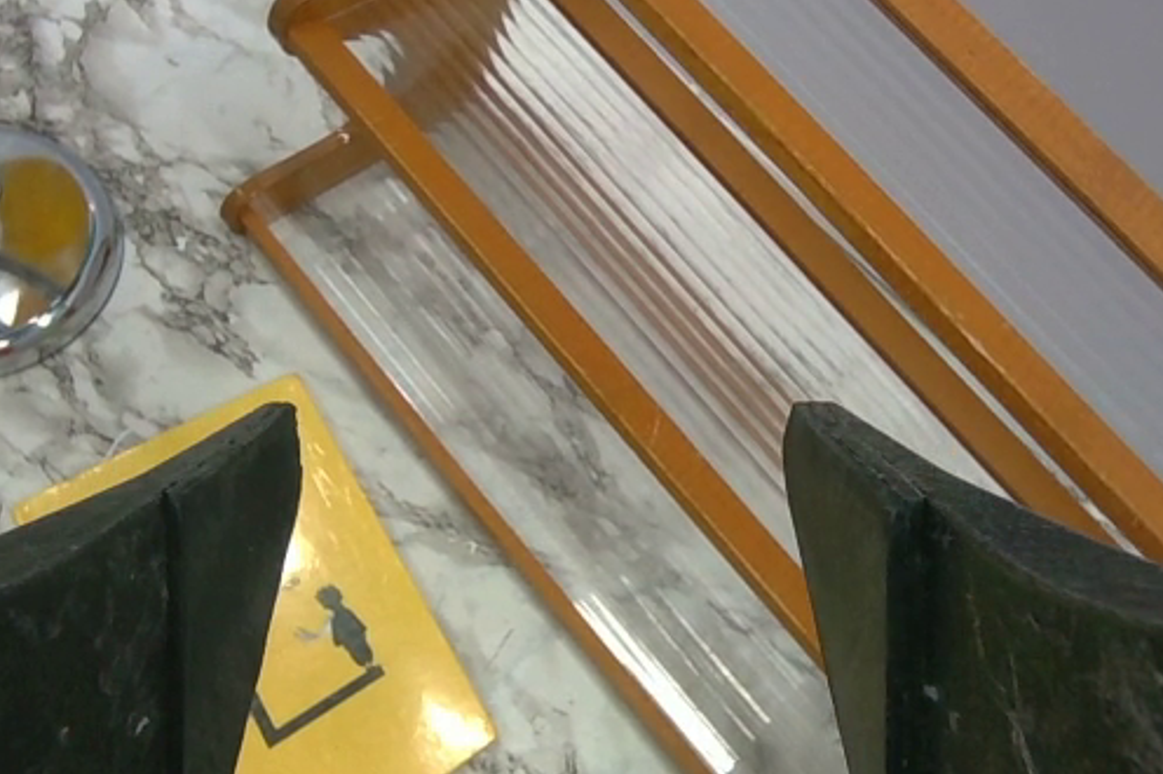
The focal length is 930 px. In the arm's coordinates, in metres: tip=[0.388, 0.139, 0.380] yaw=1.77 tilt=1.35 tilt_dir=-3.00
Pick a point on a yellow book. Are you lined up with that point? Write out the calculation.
Yellow book: pixel (371, 711)
Spot straight below the gripper: (393, 650)
Error right in the image ≈ -0.009 m
Error up in the image ≈ -0.028 m
Image right, in the arm's axes = (cos(yaw), sin(yaw)) = (cos(1.77), sin(1.77)) = (-0.198, 0.980)
Image up, in the arm's axes = (-sin(yaw), cos(yaw)) = (-0.980, -0.198)
Move = error right · image right + error up · image up = -0.009 · (-0.198, 0.980) + (-0.028) · (-0.980, -0.198) = (0.029, -0.003) m
New position = tip + move = (0.388, 0.139) + (0.029, -0.003) = (0.417, 0.136) m
Length of the move = √(0.029² + (-0.003)²) = 0.029 m
Lined up (within 0.02 m)? 0.029 ≥ 0.02, so no
